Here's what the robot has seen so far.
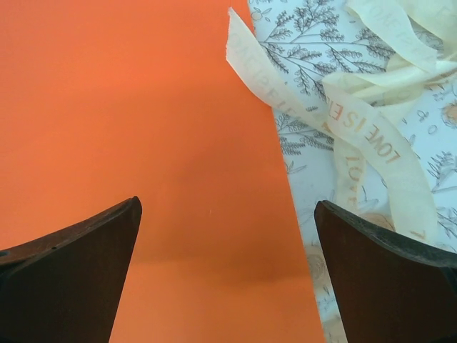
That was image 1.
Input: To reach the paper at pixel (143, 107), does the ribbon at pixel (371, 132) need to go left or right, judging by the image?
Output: Left
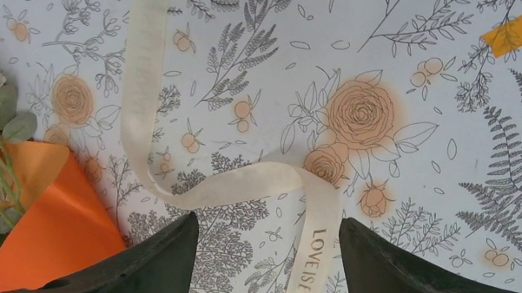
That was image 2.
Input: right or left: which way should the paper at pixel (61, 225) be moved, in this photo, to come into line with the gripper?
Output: Right
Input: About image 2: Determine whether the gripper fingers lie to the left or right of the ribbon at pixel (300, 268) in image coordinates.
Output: Left
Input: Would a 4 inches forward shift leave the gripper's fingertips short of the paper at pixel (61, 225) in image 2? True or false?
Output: False
